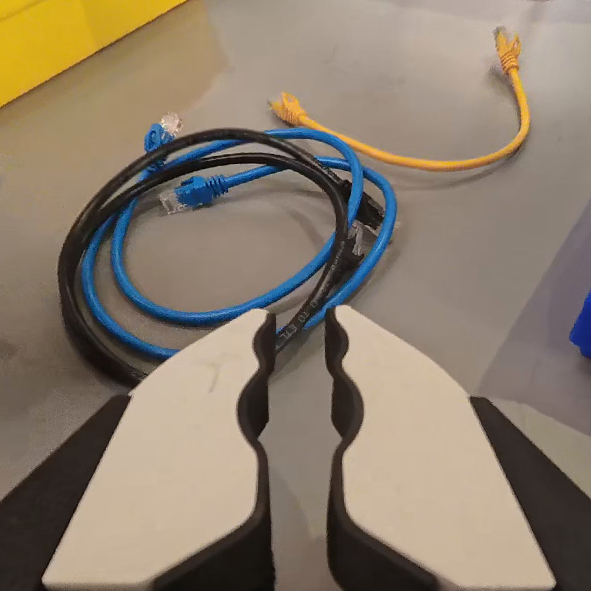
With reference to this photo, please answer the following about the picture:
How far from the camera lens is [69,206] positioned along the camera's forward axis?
0.32m

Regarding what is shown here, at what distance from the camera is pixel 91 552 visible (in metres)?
0.06

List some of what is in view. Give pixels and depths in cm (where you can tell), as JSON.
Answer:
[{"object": "orange cord", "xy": [467, 161]}, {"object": "counter", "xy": [448, 69], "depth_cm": 38.6}, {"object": "blue cord", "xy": [226, 316]}]

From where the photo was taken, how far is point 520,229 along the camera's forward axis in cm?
26.9

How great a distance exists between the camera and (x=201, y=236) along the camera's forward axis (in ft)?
0.94

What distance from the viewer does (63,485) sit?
73 mm

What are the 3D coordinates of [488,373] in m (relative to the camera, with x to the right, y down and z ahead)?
(0.086, 0.037, 0.212)

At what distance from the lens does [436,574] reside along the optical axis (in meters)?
0.06

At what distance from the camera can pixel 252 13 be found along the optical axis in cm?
48.1

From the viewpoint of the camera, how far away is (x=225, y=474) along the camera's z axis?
0.07 m
